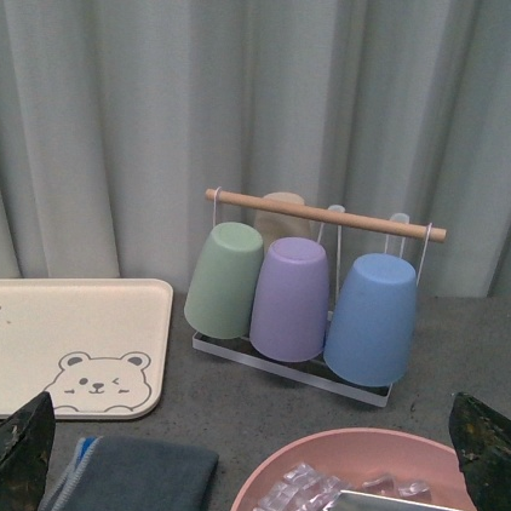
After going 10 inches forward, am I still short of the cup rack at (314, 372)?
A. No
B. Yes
B. Yes
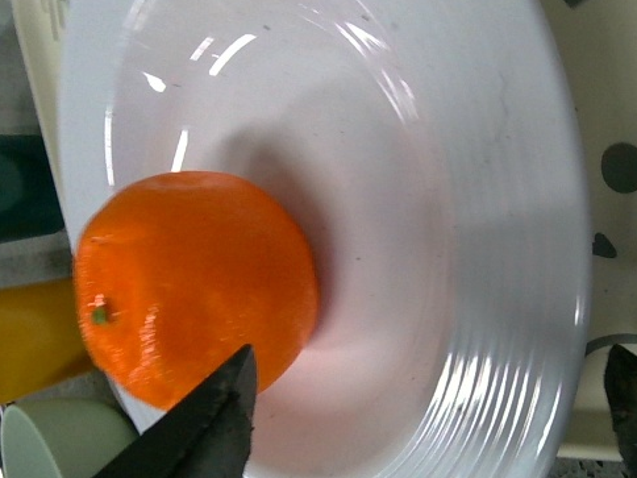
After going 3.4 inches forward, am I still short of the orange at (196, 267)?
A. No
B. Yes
A. No
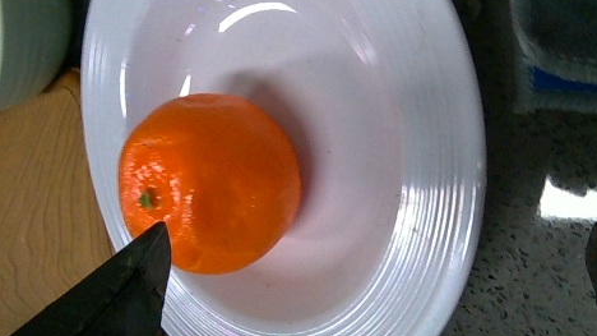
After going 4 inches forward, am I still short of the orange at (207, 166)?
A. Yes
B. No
B. No
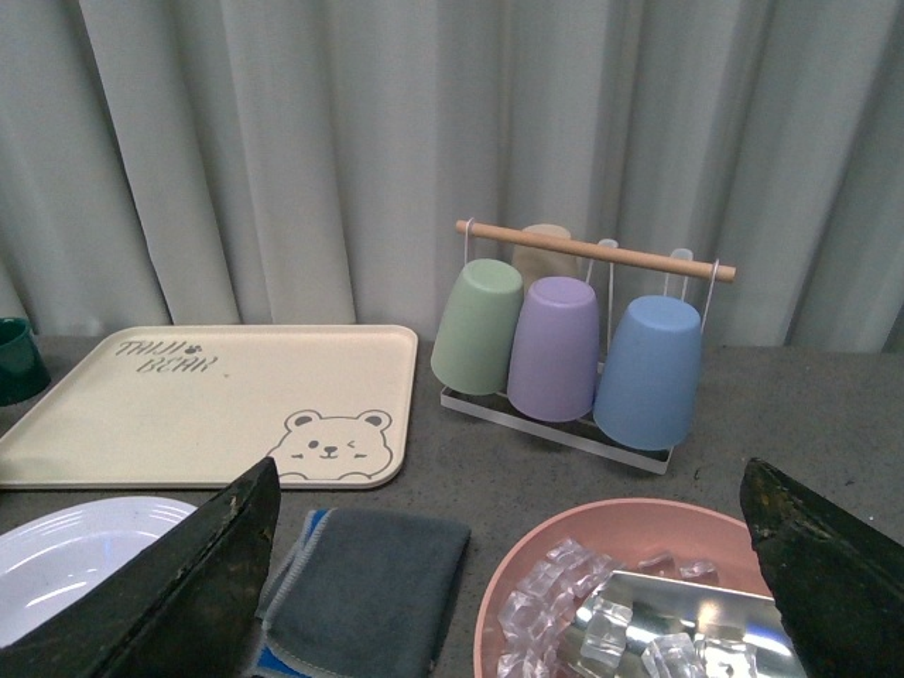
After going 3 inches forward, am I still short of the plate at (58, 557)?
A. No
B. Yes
B. Yes
